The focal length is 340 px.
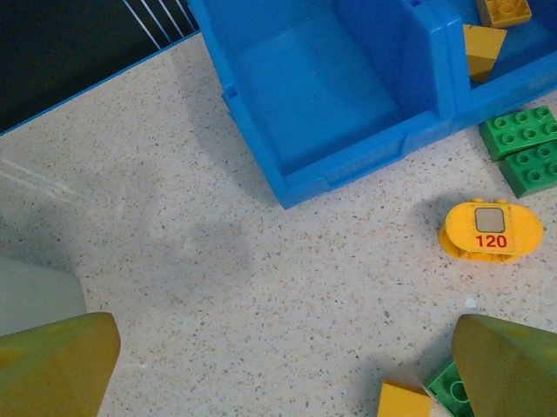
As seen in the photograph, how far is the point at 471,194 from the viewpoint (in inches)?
11.29

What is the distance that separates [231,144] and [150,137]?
0.355ft

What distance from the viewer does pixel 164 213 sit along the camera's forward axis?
361 mm

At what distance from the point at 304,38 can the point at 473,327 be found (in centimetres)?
37.9

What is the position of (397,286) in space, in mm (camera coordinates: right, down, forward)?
(98, 64, 278)

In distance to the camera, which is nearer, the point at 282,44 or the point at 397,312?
the point at 397,312

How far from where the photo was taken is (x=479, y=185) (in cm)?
28.7

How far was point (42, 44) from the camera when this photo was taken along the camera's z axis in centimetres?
42.0

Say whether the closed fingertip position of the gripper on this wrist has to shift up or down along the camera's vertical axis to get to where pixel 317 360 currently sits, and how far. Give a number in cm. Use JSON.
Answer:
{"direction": "down", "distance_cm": 9.0}

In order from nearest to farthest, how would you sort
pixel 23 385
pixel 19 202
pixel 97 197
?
pixel 23 385 → pixel 97 197 → pixel 19 202

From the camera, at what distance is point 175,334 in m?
0.313

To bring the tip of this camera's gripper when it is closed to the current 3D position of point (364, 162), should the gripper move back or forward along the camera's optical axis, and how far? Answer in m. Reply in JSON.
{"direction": "forward", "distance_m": 0.176}

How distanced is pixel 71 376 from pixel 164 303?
0.868ft

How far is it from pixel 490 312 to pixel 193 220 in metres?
0.274

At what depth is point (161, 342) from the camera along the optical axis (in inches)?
12.33

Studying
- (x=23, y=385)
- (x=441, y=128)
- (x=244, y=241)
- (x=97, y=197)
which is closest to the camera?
(x=23, y=385)

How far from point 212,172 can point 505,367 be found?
32.3 cm

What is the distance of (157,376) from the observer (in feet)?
0.995

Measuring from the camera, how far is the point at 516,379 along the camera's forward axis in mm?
68

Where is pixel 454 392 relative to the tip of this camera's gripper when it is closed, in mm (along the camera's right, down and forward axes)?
(119, 92, 136)

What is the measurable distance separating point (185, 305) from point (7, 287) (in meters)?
0.146

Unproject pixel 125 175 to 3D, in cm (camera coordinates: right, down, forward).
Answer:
(-17.8, -3.8, 39.3)

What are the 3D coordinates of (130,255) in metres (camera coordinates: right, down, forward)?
(-0.156, 0.050, 0.354)

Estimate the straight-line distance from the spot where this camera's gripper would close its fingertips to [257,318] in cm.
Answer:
21.6

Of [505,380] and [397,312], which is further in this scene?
[397,312]

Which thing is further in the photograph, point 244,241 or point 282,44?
point 282,44

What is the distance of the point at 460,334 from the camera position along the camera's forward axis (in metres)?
0.089
